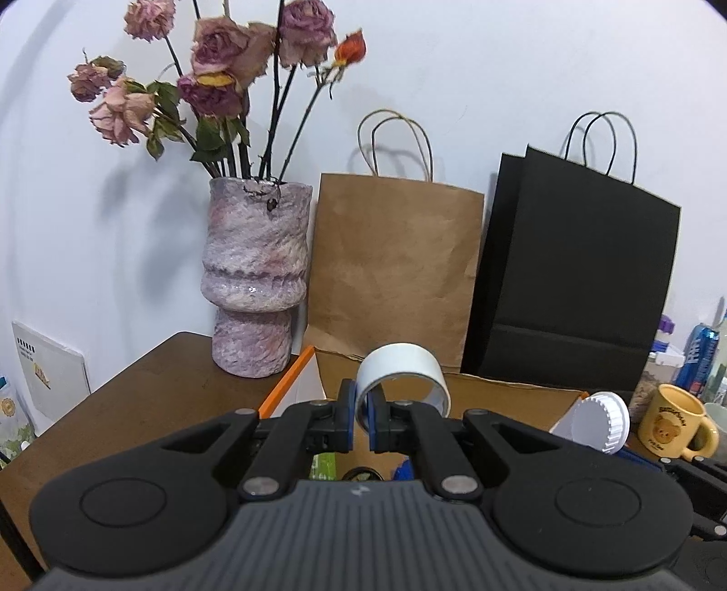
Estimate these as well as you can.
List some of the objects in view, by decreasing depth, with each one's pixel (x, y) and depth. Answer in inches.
1. brown paper bag: [394, 260], 15.6 in
2. cardboard box: [316, 374], 14.4 in
3. stone vase: [255, 259], 13.8 in
4. black paper bag: [575, 267], 13.0 in
5. pink dried flower: [221, 102], 9.8 in
6. pink dried flower: [120, 112], 8.9 in
7. pink dried flower: [307, 33], 8.6 in
8. pink dried flower: [221, 44], 8.0 in
9. white ribbed cap: [600, 422], 5.8 in

